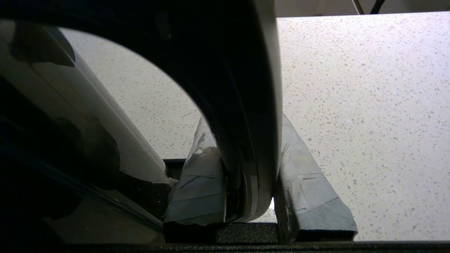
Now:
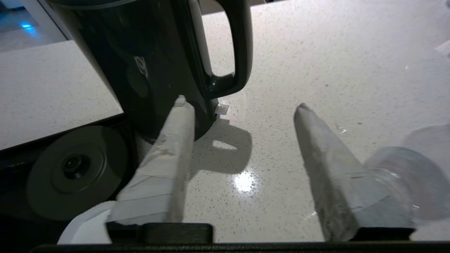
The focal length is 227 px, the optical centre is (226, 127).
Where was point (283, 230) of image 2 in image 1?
out of view
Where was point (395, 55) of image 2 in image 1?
out of view
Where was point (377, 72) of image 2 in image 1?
out of view
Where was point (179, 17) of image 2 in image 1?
moved
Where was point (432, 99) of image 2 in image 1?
out of view
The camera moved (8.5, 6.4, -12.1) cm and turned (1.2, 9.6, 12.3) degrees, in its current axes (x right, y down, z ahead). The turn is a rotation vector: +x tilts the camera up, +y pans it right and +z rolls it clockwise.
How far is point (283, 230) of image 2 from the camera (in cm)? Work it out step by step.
Same point in image 1: out of view, so can't triangulate
Depth ≈ 26.9 cm
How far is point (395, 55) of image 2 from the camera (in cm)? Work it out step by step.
Same point in image 1: out of view, so can't triangulate
Depth ≈ 41.7 cm
